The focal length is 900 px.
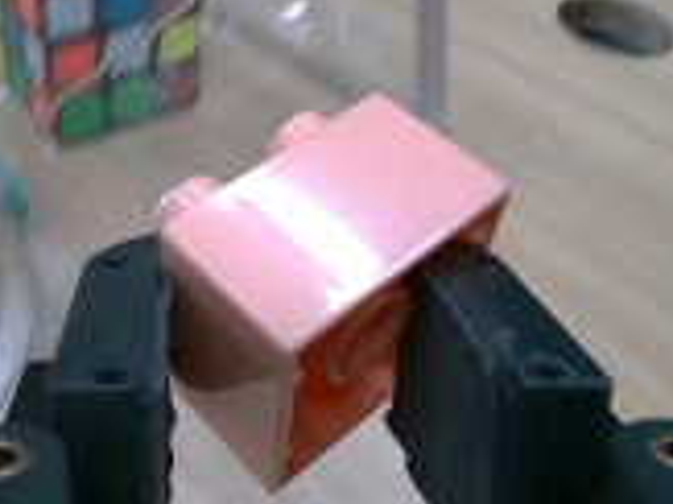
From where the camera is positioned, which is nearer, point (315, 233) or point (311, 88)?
point (315, 233)

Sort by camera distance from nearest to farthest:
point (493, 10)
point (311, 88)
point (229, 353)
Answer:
point (229, 353) → point (311, 88) → point (493, 10)

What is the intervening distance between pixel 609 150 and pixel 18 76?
20.7cm

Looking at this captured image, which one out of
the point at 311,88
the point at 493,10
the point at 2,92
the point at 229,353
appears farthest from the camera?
the point at 493,10

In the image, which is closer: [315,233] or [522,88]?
[315,233]

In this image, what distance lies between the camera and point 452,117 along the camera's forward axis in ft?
1.095

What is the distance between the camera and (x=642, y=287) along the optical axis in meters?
0.287

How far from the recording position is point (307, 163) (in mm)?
96

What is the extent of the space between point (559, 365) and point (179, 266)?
37 millimetres

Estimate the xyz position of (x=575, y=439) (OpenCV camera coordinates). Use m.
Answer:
(0.019, 0.015, 0.075)

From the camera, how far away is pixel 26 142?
0.287 m

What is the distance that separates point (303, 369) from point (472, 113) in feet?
0.860

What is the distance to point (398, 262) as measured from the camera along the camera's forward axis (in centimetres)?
9.0

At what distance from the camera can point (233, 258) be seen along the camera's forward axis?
88mm

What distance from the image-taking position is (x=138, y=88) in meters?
0.291

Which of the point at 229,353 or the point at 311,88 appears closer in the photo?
the point at 229,353

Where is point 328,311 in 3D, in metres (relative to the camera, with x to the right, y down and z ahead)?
(-0.001, 0.006, 0.086)

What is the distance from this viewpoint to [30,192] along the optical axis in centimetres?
27.1

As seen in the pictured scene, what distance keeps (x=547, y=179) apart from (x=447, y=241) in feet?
0.761

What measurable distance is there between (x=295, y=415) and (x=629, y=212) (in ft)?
0.792

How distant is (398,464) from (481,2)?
0.775ft

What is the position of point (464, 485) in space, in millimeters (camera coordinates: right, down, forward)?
(11, 21, 82)

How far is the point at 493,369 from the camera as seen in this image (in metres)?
0.076
